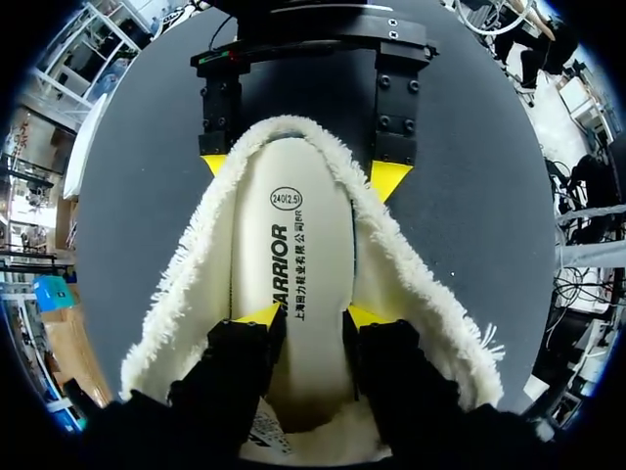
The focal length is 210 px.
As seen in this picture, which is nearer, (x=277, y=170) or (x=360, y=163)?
(x=277, y=170)

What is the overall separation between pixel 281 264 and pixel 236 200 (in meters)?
0.038

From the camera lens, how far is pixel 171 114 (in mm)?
153

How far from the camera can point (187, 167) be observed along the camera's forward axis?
5.58 inches

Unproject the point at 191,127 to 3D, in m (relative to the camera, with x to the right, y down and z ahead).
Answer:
(-0.112, -0.093, 0.146)

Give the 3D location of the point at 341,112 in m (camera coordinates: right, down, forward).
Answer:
(0.019, -0.085, 0.131)

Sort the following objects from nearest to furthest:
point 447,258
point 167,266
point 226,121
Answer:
point 226,121 < point 447,258 < point 167,266

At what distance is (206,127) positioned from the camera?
0.095 m

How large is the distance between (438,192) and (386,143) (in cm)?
6.4

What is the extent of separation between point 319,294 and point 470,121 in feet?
0.590

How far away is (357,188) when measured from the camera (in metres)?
0.088

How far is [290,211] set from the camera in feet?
0.311

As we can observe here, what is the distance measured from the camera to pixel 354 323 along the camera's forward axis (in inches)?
3.18

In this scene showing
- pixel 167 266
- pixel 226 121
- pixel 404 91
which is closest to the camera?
pixel 404 91

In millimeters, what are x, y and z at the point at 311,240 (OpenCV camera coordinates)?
(-2, 5, 95)

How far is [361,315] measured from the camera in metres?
0.086

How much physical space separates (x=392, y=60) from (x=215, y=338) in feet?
0.457

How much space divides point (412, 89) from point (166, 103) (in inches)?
9.67

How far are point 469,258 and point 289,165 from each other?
129 millimetres

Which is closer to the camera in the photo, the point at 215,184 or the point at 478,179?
the point at 215,184

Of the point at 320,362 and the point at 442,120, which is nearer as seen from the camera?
the point at 320,362

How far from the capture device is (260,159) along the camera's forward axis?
9.3 cm

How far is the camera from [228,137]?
0.320 ft
